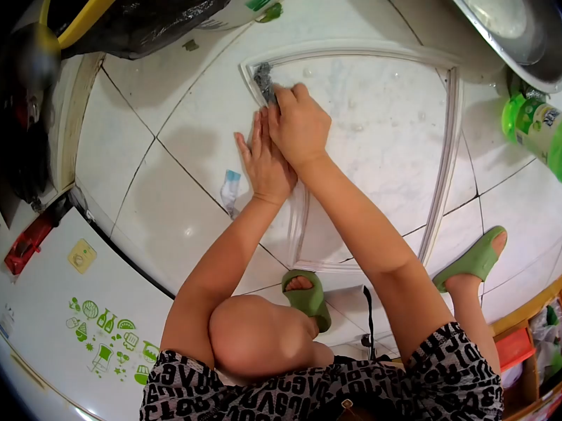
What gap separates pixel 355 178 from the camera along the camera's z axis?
1.215ft

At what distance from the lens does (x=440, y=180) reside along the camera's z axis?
322mm

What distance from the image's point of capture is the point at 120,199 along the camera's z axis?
55.4 centimetres

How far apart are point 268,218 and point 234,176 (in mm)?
116

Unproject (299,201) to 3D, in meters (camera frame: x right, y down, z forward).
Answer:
(0.035, -0.017, 0.418)

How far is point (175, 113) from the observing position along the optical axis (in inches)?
14.12

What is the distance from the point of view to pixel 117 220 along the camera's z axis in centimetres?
62.3

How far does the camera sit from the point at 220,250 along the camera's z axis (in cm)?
33.5

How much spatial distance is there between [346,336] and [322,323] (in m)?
0.315

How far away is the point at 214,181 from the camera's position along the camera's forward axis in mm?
438

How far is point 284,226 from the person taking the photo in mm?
473

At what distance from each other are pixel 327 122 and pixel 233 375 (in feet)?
1.195

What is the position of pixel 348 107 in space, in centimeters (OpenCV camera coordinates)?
(10.4, -16.3, 30.2)

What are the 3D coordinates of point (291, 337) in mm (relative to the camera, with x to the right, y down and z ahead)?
(13, 167, 250)

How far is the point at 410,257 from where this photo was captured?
9.72 inches

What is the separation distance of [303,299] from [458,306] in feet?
1.351

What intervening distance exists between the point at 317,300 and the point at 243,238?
0.317m
